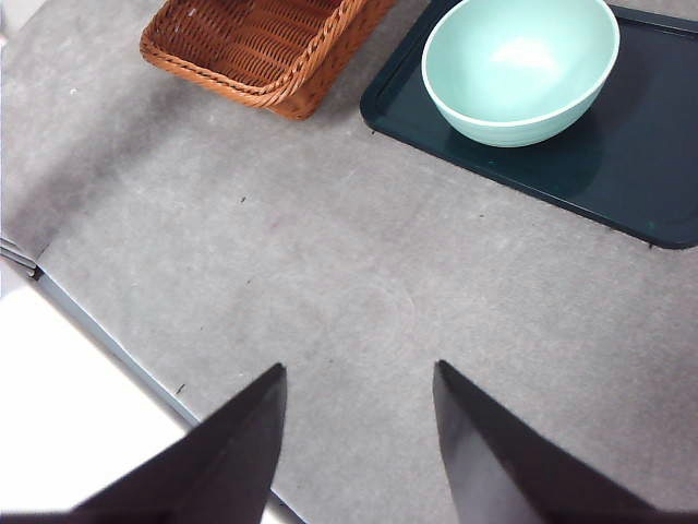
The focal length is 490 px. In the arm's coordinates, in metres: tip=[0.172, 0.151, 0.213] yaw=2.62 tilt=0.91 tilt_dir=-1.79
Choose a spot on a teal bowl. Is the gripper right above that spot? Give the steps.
Teal bowl: pixel (515, 70)
Spot straight below the gripper: (475, 460)
Offset right in the image ≈ 0.059 m
Offset up in the image ≈ 0.267 m
Image right, in the arm's axes = (cos(yaw), sin(yaw)) = (cos(2.62), sin(2.62)) = (-0.867, 0.498)
Image up, in the arm's axes = (-sin(yaw), cos(yaw)) = (-0.498, -0.867)
Move = offset right × image right + offset up × image up = 0.059 × (-0.867, 0.498) + 0.267 × (-0.498, -0.867) = (-0.184, -0.202) m
New position = tip + move = (0.172, 0.151) + (-0.184, -0.202) = (-0.012, -0.051) m
Length of the move = √((-0.184)² + (-0.202)²) = 0.273 m
Lined up (within 0.02 m)? 0.273 ≥ 0.02, so no
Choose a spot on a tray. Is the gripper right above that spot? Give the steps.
Tray: pixel (622, 168)
Spot straight below the gripper: (475, 460)
Offset right in the image ≈ 0.112 m
Offset up in the image ≈ 0.173 m
Image right, in the arm's axes = (cos(yaw), sin(yaw)) = (cos(2.62), sin(2.62)) = (-0.867, 0.498)
Image up, in the arm's axes = (-sin(yaw), cos(yaw)) = (-0.498, -0.867)
Move = offset right × image right + offset up × image up = 0.112 × (-0.867, 0.498) + 0.173 × (-0.498, -0.867) = (-0.183, -0.094) m
New position = tip + move = (0.172, 0.151) + (-0.183, -0.094) = (-0.011, 0.057) m
Length of the move = √((-0.183)² + (-0.094)²) = 0.206 m
Lined up (within 0.02 m)? 0.206 ≥ 0.02, so no
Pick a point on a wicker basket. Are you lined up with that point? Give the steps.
Wicker basket: pixel (275, 55)
Spot straight below the gripper: (475, 460)
Offset right in the image ≈ -0.143 m
Offset up in the image ≈ 0.350 m
Image right, in the arm's axes = (cos(yaw), sin(yaw)) = (cos(2.62), sin(2.62)) = (-0.867, 0.498)
Image up, in the arm's axes = (-sin(yaw), cos(yaw)) = (-0.498, -0.867)
Move = offset right × image right + offset up × image up = -0.143 × (-0.867, 0.498) + 0.350 × (-0.498, -0.867) = (-0.050, -0.375) m
New position = tip + move = (0.172, 0.151) + (-0.050, -0.375) = (0.122, -0.224) m
Length of the move = √((-0.050)² + (-0.375)²) = 0.378 m
Lined up (within 0.02 m)? 0.378 ≥ 0.02, so no
